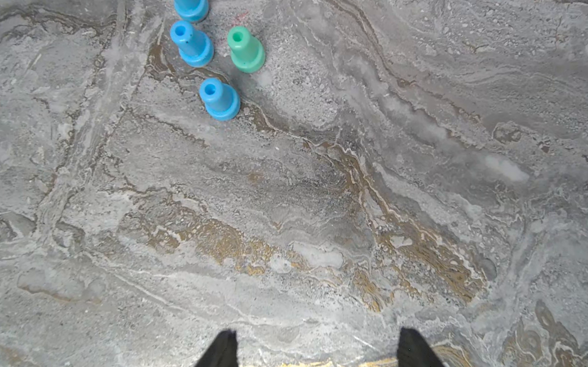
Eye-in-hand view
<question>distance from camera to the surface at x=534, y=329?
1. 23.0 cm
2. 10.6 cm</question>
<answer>1. 23.0 cm</answer>
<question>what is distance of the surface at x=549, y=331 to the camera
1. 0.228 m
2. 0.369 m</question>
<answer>1. 0.228 m</answer>
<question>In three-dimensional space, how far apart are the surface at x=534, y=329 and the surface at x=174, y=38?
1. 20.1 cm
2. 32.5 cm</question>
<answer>2. 32.5 cm</answer>
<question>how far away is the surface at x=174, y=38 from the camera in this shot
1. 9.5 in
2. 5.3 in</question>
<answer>1. 9.5 in</answer>
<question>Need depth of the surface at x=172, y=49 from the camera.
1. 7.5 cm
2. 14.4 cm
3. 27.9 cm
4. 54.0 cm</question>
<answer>3. 27.9 cm</answer>
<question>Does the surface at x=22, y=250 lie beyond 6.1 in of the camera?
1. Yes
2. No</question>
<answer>1. Yes</answer>
